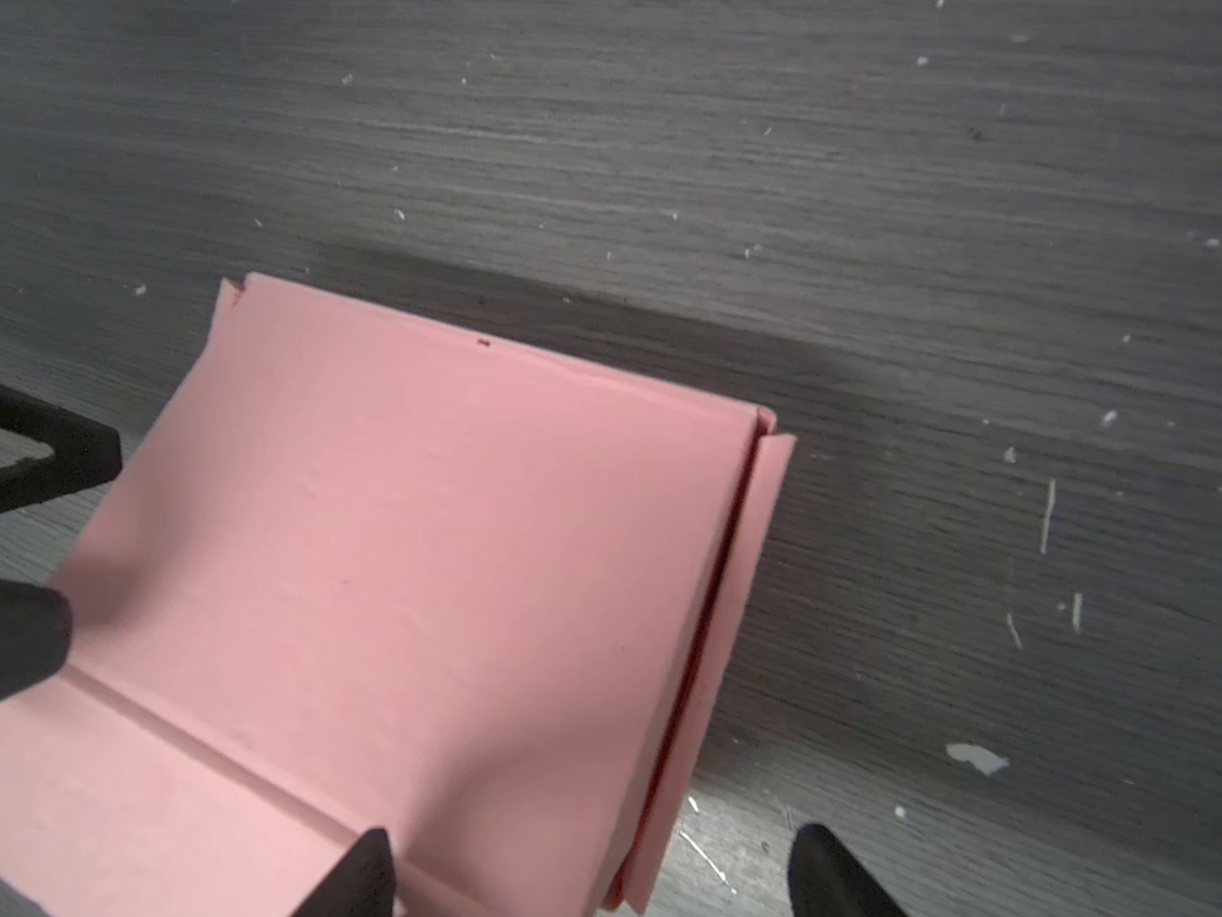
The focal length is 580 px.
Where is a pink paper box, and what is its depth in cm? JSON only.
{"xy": [406, 573], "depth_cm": 11.9}
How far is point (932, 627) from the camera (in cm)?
14.5
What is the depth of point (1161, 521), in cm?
13.2
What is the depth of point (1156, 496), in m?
0.132
